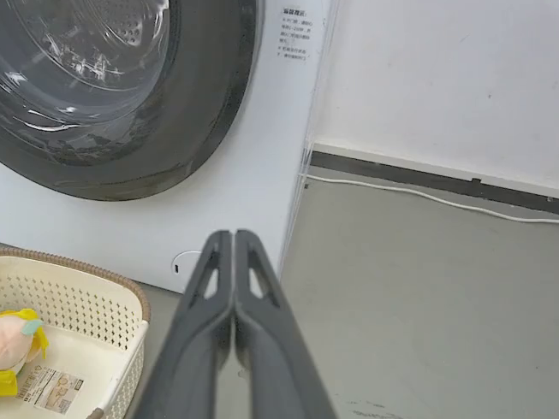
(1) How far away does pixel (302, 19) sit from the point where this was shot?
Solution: 40.5 cm
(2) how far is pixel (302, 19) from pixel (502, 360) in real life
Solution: 63.3 cm
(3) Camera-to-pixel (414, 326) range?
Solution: 75.5 cm
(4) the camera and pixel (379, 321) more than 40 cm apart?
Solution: Yep
